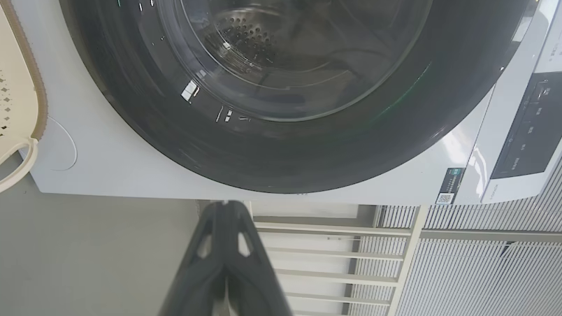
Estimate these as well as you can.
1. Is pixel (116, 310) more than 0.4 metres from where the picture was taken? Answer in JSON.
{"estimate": true}
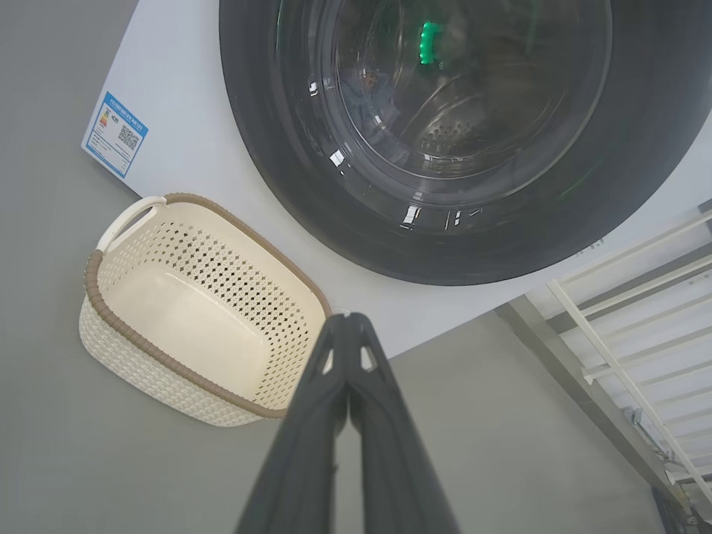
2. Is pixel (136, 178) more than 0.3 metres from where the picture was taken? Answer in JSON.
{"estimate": true}
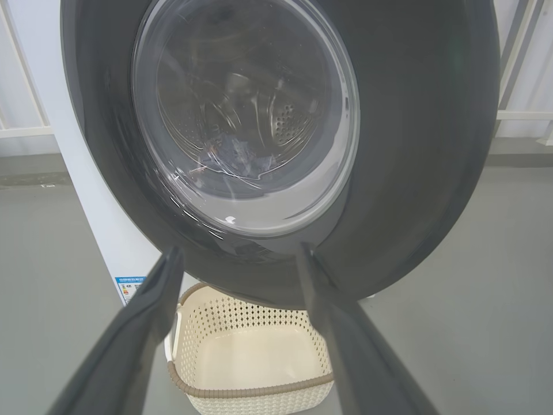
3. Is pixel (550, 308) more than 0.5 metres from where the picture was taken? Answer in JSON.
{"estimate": true}
